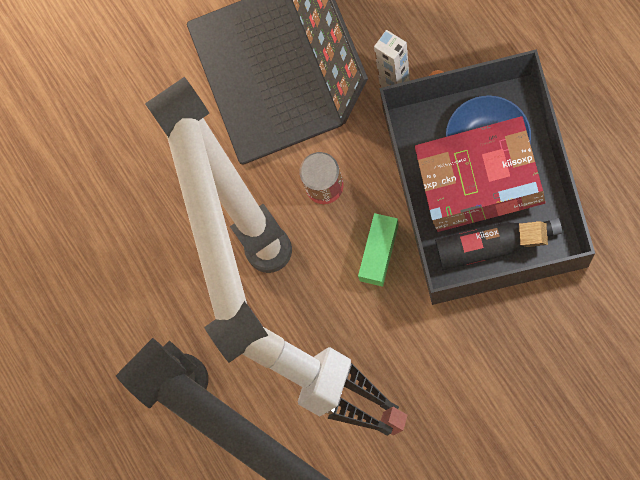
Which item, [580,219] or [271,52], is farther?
[271,52]

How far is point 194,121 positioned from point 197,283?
1.928 feet

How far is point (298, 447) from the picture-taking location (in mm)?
2417

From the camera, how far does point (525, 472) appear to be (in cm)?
236.7

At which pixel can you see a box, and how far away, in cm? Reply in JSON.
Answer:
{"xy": [479, 174], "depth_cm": 238.0}

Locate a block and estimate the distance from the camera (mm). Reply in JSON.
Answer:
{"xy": [378, 249], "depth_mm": 2439}

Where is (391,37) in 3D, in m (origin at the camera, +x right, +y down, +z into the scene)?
(0.129, -0.366, 2.361)

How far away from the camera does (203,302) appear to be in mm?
2498

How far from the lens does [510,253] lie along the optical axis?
2.42 meters

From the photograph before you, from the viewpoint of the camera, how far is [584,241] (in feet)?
7.80

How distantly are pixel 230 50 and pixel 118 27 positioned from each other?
24.1 centimetres

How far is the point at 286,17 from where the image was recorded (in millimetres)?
2602

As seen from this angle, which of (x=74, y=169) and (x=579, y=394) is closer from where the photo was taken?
(x=579, y=394)

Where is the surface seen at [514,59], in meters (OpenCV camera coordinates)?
(0.362, -0.336, 2.433)

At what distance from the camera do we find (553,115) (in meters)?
2.39

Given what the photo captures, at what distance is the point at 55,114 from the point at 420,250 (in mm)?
804

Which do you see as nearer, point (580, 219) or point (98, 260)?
point (580, 219)

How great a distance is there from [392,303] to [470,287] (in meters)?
0.17

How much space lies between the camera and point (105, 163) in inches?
101.65
